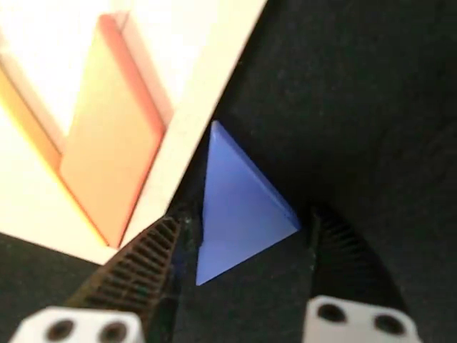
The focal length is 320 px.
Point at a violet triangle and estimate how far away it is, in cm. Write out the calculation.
Position in the image: (239, 207)
Edges: (203, 202), (294, 211)
Apparent size = sqrt((294 - 203)^2 + (211 - 202)^2) = 91 px
Real size ≈ 3.3 cm
Distance = focal length * real size / apparent size = 320 * 3.3 / 91 = 11.6 cm
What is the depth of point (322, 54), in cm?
8.8
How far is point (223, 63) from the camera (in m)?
0.086
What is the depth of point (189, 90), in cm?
9.0
